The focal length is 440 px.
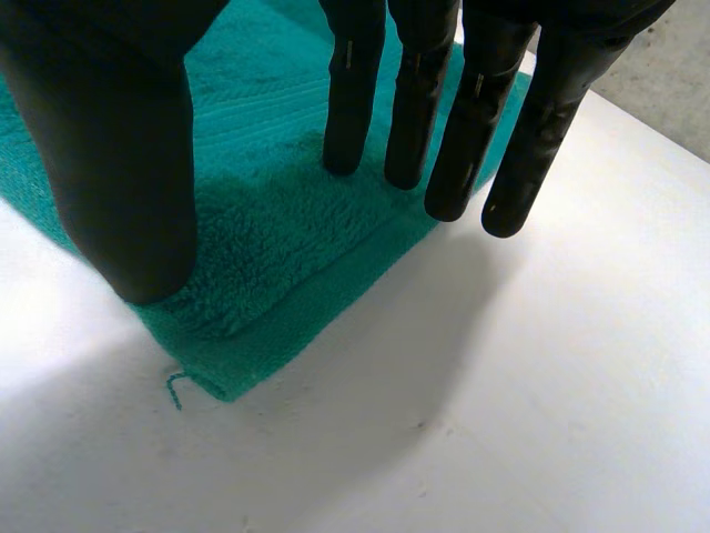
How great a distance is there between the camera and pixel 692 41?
45.8cm

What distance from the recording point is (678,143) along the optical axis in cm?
49.5

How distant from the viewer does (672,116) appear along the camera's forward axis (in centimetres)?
49.0

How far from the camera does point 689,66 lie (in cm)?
46.6

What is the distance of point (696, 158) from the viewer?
483mm

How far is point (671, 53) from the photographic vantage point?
472mm

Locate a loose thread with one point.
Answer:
[171,388]
